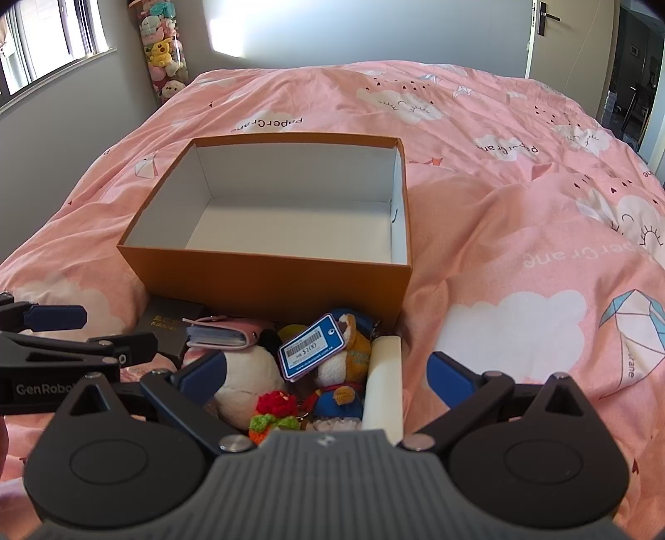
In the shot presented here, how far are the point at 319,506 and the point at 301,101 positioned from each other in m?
0.788

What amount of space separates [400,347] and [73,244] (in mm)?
402

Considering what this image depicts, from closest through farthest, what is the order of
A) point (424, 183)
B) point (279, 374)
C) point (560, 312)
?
point (560, 312), point (279, 374), point (424, 183)

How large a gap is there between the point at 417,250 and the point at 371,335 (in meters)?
0.116

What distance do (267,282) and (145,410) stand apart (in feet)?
0.668

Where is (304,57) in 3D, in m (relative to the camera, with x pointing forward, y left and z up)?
(1.611, 0.146, 1.412)

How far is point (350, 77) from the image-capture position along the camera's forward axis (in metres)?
0.725

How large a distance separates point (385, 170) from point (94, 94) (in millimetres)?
1763

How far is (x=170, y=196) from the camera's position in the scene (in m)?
0.361

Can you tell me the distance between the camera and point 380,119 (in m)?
0.605

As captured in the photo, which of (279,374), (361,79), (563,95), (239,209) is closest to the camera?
(279,374)

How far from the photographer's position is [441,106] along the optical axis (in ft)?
2.334

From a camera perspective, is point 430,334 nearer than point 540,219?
Yes

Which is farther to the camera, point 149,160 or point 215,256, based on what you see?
point 149,160

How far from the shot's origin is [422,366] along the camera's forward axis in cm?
27.8

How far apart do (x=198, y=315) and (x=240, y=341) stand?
69mm

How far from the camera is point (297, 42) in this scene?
5.025 ft

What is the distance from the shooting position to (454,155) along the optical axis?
534 mm

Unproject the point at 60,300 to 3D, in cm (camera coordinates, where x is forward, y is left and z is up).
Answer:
(25.2, 29.7, -2.2)

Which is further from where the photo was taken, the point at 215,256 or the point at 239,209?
the point at 239,209

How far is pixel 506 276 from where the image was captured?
0.259 m

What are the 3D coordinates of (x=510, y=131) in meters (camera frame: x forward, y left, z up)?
(0.603, -0.446, 0.363)

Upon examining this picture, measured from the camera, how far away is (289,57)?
1.611 m
